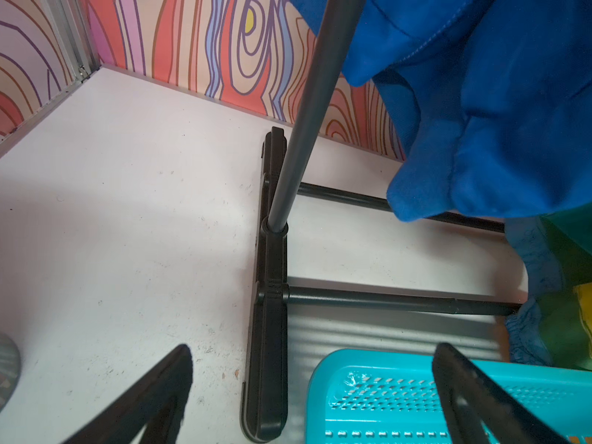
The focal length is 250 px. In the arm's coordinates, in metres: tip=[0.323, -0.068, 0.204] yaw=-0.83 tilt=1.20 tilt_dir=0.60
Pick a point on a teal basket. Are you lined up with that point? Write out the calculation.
Teal basket: pixel (397, 396)
Where the gripper would land if lowered vertically: (244, 407)
Gap right in the picture ≈ 0.136 m
Gap up in the picture ≈ 0.009 m
Picture right, in the arm's axes = (cos(yaw), sin(yaw)) = (cos(-0.83), sin(-0.83)) = (0.675, -0.738)
Picture up, in the arm's axes = (-sin(yaw), cos(yaw)) = (0.738, 0.675)
Move = gap right × picture right + gap up × picture up = 0.136 × (0.675, -0.738) + 0.009 × (0.738, 0.675) = (0.098, -0.094) m
New position = tip + move = (0.323, -0.068) + (0.098, -0.094) = (0.421, -0.162) m
Distance to move = √(0.098² + (-0.094)²) = 0.136 m
Lined up (within 0.02 m)? 0.136 ≥ 0.02, so no
